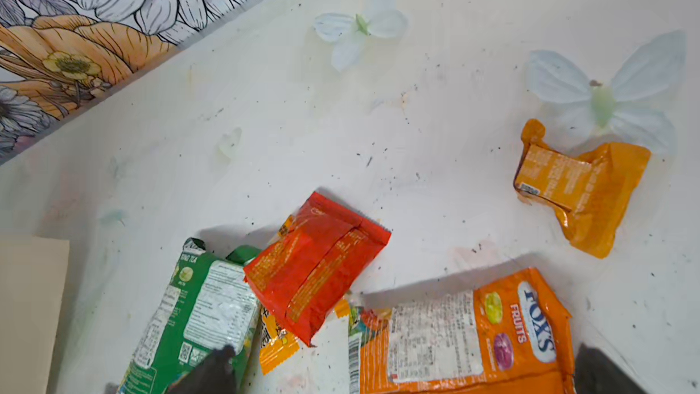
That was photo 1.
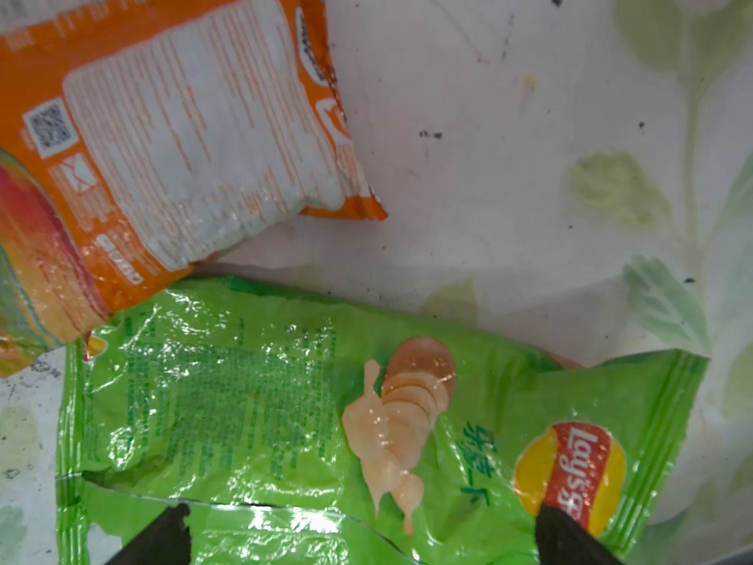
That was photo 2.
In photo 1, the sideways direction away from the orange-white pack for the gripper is left.
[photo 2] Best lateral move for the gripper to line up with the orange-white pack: left.
